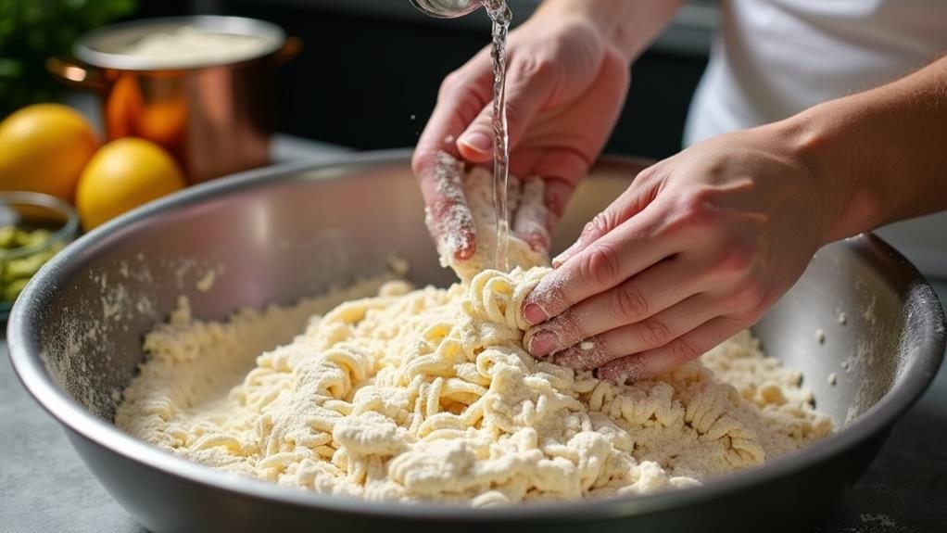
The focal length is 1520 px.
the copper pot distance from lens: 116.8 cm
direct distance the copper pot at pixel <184, 94>–the lemon at pixel <124, 180>: 10.1 cm
